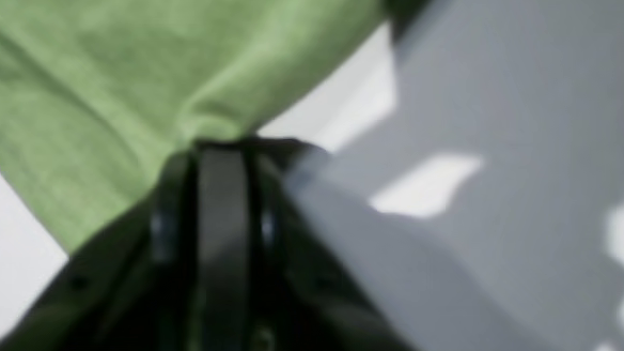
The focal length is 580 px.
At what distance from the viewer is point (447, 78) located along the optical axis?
0.330ft

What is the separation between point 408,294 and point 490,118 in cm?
3.8

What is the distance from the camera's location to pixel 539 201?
0.101 m

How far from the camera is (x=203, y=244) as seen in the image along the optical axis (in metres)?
0.090

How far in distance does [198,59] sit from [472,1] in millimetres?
58

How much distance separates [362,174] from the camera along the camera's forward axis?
11.3cm

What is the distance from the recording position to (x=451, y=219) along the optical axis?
0.356 feet

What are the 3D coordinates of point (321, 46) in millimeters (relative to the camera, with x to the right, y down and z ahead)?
(1, -23, 109)

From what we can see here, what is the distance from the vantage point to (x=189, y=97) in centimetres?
12.9

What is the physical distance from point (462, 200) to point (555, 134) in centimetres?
1.8

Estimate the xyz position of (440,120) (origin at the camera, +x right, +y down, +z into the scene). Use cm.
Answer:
(2.1, -0.9, 10.3)

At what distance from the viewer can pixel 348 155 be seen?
0.372 ft

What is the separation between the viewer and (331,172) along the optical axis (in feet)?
0.380

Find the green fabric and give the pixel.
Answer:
(78,5)
